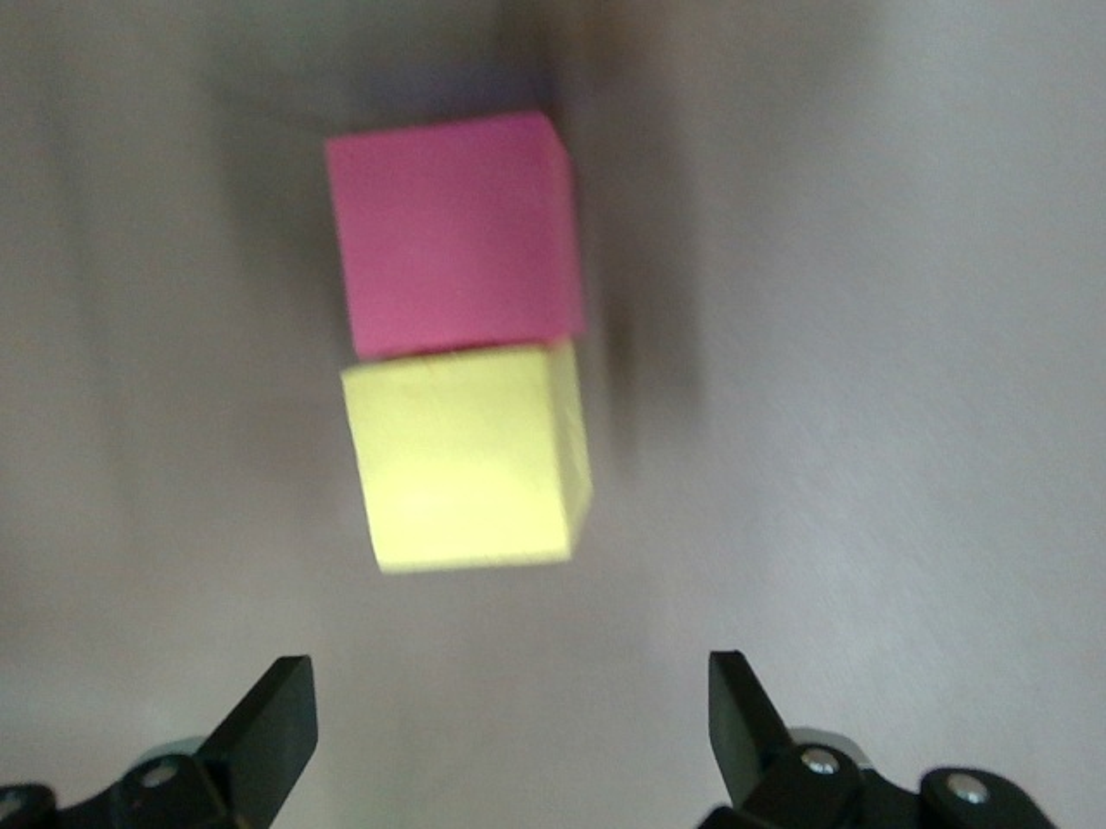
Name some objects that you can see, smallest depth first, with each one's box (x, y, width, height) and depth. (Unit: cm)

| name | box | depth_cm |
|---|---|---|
| pink cube | [327, 112, 257, 247] | 17.6 |
| yellow cube | [342, 344, 249, 228] | 18.3 |

